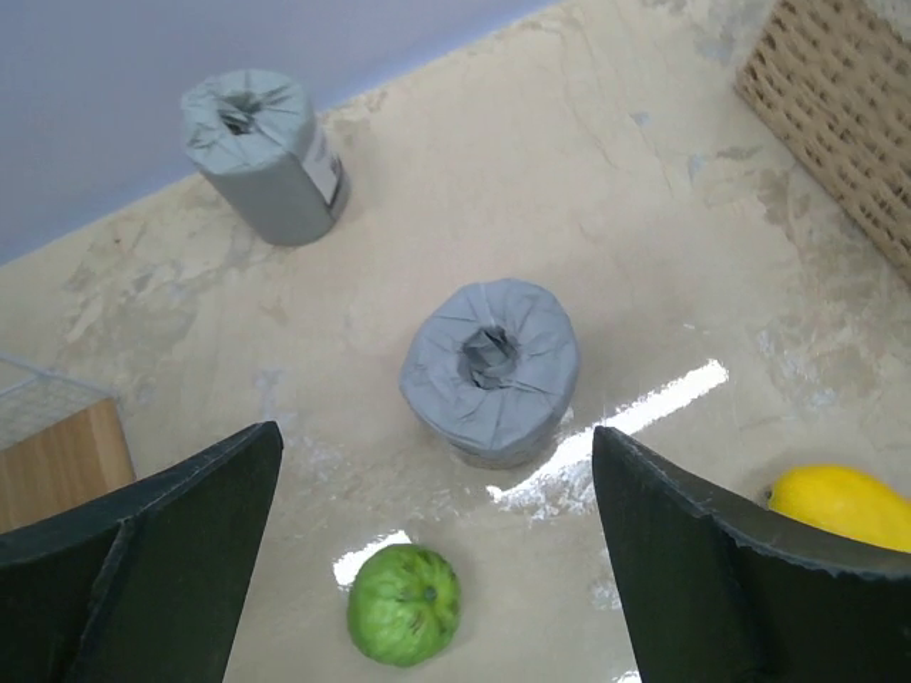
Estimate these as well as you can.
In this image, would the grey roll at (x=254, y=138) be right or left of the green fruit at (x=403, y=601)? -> Left
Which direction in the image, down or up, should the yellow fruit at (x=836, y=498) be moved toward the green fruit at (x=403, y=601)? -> Down
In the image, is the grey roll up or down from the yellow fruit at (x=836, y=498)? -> Up
